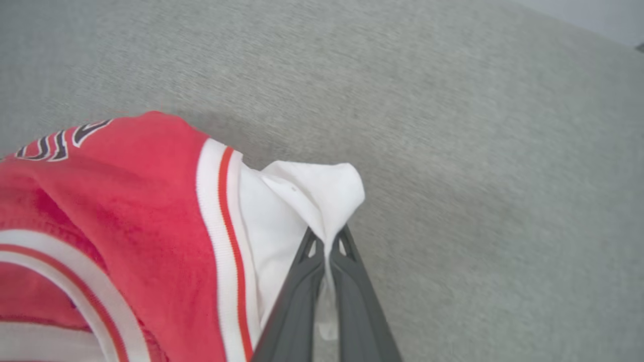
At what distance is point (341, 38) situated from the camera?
18.6 cm

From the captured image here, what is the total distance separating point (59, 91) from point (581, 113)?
0.398 metres

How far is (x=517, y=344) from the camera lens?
0.153 metres

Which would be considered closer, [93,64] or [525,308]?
[525,308]

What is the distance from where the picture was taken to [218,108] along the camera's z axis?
0.176m

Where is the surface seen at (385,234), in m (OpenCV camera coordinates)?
(0.042, 0.035, 0.162)

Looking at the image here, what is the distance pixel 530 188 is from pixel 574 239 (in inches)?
1.77

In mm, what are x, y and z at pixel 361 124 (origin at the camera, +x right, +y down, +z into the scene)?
(28, -39, 173)

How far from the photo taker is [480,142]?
17.1 centimetres

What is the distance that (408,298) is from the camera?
157mm

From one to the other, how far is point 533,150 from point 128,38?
1.027 feet

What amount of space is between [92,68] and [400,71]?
9.25 inches

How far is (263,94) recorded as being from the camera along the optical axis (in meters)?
0.178

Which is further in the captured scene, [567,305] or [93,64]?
[93,64]

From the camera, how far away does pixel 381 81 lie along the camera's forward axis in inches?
7.06

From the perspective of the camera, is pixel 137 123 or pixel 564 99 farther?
pixel 564 99

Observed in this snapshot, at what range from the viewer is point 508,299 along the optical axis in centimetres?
15.6

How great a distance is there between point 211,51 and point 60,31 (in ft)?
0.456

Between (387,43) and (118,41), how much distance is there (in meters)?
0.209

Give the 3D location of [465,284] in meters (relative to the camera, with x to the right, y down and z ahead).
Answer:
(0.092, 0.067, 0.157)

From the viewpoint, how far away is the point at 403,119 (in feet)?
0.570
